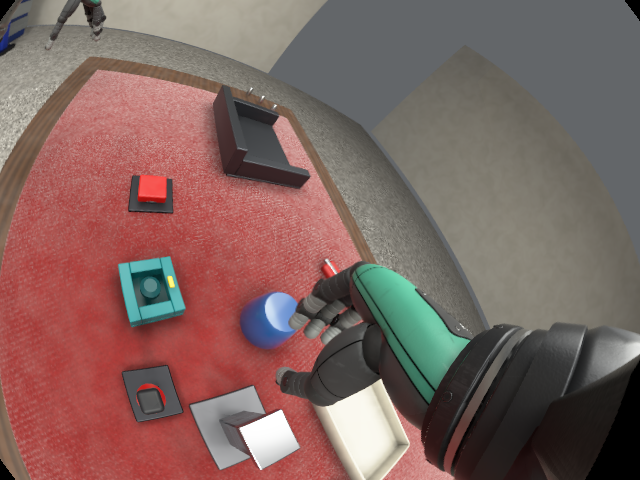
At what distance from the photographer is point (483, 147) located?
4685 millimetres

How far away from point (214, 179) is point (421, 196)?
6428mm

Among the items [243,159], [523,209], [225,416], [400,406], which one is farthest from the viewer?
[523,209]

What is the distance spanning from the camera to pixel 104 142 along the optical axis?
0.320 meters

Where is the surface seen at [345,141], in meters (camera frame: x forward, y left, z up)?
(4.405, -0.513, 1.983)

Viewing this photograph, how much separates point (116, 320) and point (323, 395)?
31.0 centimetres

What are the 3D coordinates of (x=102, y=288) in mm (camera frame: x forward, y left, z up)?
(227, 312, -70)

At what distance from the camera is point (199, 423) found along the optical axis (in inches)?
8.47

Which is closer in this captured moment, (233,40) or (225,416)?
(225,416)

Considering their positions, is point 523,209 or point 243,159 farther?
point 523,209

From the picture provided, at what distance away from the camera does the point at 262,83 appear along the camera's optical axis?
3.607 m

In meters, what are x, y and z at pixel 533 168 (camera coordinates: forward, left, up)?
(3.781, -5.158, 1.728)

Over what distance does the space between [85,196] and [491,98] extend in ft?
24.554

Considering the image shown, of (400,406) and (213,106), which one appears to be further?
(213,106)

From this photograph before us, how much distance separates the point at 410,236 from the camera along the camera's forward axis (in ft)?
12.132

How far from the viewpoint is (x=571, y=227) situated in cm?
313.1

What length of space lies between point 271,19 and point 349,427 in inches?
218.49

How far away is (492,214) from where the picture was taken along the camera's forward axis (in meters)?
4.650

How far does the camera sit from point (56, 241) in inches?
7.55

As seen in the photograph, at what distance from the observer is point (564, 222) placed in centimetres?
327.1

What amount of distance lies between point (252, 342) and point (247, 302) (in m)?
0.068

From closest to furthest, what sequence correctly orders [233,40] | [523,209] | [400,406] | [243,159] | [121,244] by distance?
[400,406] < [121,244] < [243,159] < [233,40] < [523,209]

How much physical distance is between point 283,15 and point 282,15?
0.82 inches
